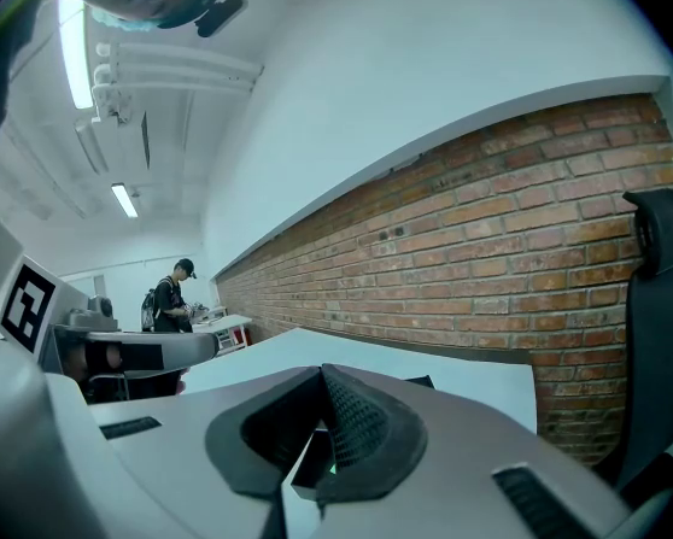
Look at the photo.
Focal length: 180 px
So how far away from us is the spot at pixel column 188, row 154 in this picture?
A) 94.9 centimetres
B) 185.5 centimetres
B) 185.5 centimetres

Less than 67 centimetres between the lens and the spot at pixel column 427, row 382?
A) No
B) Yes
B) Yes

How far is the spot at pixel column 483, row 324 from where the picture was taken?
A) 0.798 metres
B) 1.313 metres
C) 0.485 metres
C) 0.485 metres

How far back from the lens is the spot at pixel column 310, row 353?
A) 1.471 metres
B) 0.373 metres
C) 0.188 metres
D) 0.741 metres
D) 0.741 metres

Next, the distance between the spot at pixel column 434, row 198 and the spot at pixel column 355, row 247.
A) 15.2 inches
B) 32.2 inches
A) 15.2 inches

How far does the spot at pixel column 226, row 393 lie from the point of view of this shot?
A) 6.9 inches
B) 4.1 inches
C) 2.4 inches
C) 2.4 inches

